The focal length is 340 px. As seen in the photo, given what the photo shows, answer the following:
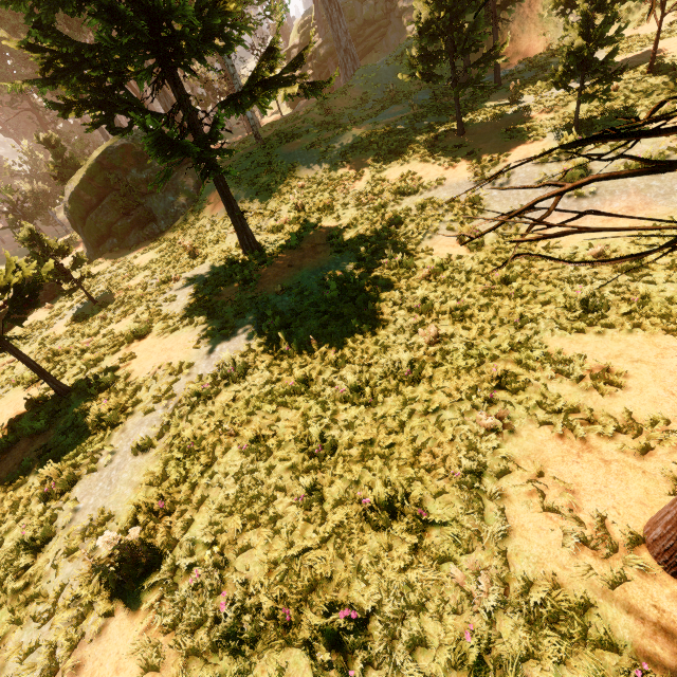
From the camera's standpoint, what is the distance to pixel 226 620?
369 centimetres

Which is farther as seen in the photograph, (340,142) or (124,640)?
(340,142)

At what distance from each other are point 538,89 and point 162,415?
19.2 metres

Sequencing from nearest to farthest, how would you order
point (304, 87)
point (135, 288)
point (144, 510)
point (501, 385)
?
point (144, 510), point (501, 385), point (304, 87), point (135, 288)

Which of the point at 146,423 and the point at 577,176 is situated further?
the point at 577,176

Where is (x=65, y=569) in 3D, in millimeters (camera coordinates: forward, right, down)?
(4898, -3957, 3345)

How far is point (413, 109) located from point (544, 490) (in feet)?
68.2

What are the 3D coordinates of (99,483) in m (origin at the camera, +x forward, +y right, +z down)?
(6.03, -4.25, 2.59)

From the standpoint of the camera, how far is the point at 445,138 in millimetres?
14297

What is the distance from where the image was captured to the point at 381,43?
35.7m

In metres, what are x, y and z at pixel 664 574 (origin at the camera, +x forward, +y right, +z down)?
(3.49, 3.36, 2.44)

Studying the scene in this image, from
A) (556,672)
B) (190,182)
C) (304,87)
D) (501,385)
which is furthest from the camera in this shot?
(190,182)

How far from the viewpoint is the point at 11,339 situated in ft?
25.3

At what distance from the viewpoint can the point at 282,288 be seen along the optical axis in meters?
10.4

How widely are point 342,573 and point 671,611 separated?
3.24 m

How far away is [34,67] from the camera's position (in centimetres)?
3338

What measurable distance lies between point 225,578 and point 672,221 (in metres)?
5.36

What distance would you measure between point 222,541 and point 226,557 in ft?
0.70

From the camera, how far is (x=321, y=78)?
39.3m

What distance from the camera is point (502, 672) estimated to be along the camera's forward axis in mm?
3104

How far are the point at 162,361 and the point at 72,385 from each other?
8.69 feet

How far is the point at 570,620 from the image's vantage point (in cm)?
323

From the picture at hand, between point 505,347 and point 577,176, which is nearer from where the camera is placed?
point 505,347
